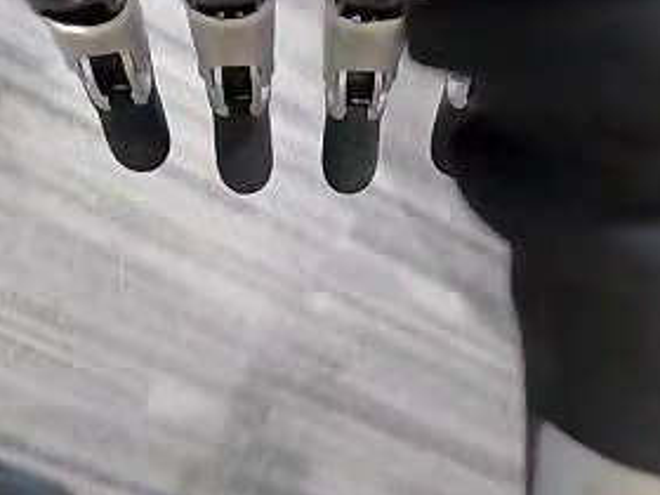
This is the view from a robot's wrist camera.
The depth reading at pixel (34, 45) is 68.6cm.
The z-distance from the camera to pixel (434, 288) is 76.6cm.
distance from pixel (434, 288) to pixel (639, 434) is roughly 70.4cm
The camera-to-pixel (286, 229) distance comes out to 72.7cm.
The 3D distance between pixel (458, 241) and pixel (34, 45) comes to 46.0cm.
